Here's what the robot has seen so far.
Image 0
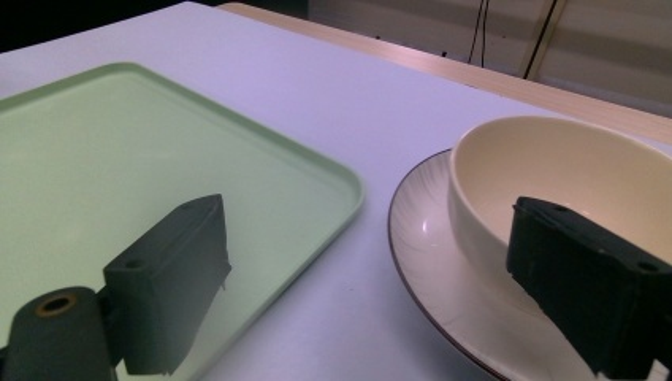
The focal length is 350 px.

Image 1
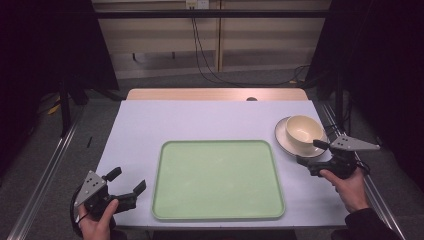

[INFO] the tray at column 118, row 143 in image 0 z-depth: 309mm
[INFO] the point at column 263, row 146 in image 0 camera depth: 302mm
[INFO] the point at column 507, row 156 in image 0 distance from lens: 215mm
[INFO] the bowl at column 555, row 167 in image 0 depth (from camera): 216mm
